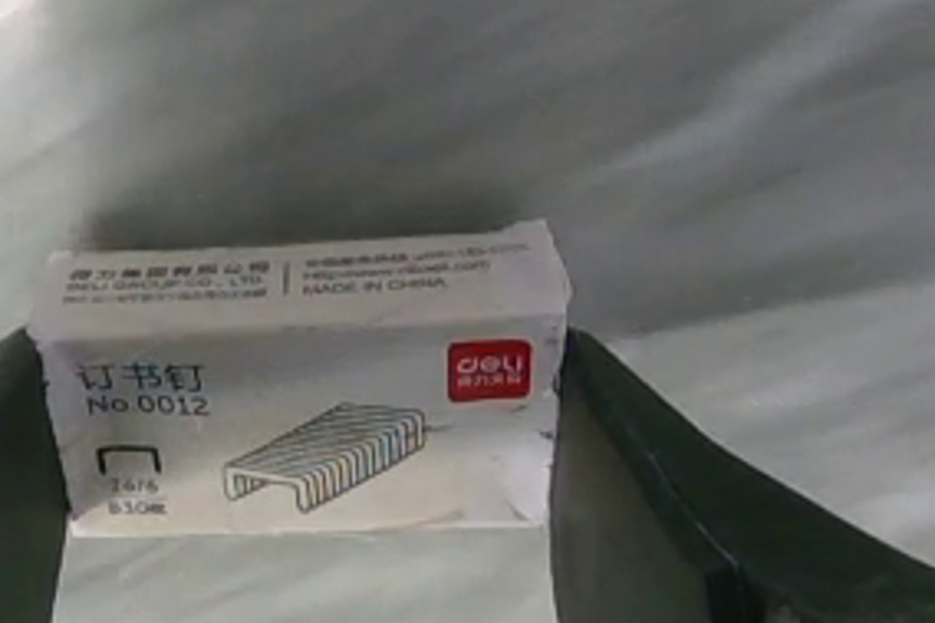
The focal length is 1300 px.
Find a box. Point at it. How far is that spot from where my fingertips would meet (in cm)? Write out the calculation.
Where the fingertips would meet: pixel (306, 350), depth ≈ 14.9 cm
Box: pixel (304, 384), depth ≈ 13.3 cm
Ahead = object depth - fingertip depth = 13.3 - 14.9 = -1.6 cm
Right of the fingertips ≈ 0.0 cm
Down from the fingertips ≈ 0.2 cm
Straight-line distance = sqrt(ahead^2 + right^2 + down^2) = sqrt((-1.6)^2 + 0.0^2 + 0.2^2) = 1.6 cm
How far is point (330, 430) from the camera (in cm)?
13.6
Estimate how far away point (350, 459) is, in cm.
13.8
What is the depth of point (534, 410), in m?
0.135
